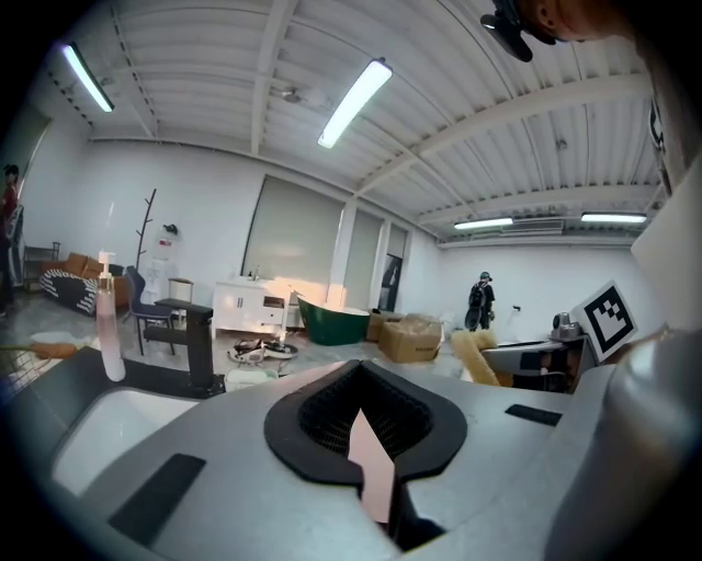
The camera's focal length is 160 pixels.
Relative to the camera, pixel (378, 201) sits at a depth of 317.1 cm.
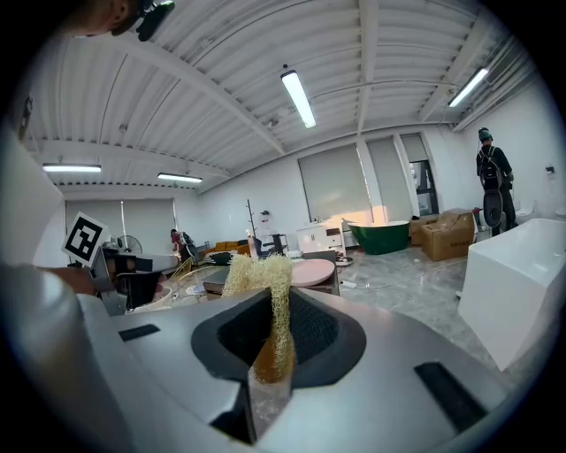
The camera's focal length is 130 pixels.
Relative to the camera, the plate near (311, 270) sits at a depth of 61.7 cm.
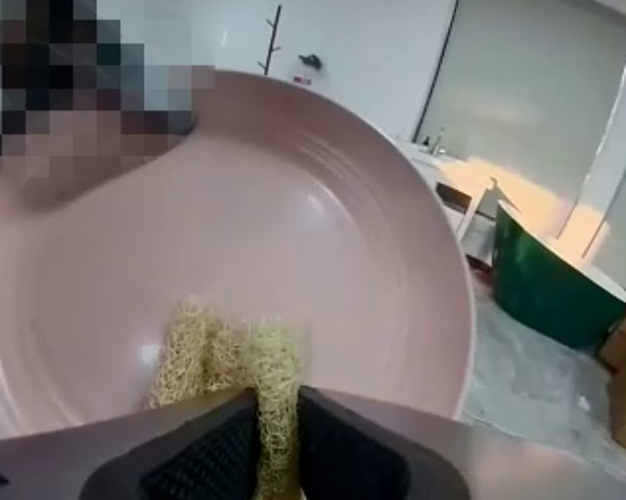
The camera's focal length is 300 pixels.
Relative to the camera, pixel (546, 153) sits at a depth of 212.1 cm.
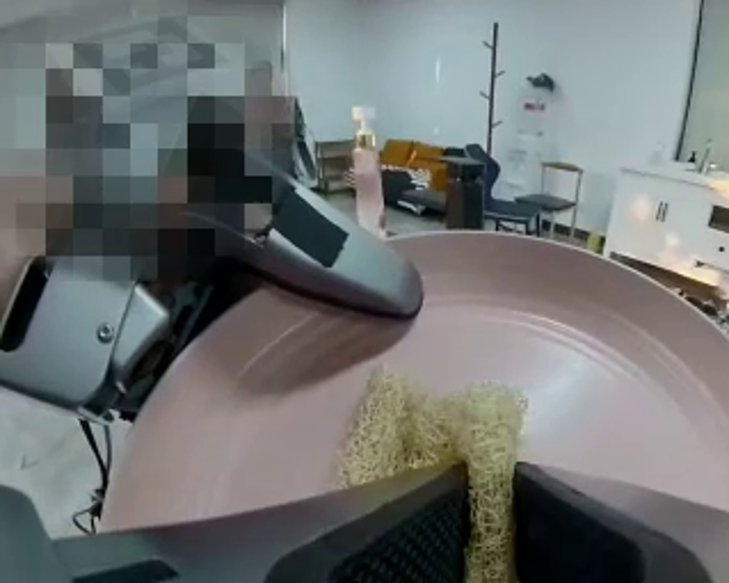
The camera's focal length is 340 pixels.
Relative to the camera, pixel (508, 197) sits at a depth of 268.5 cm.
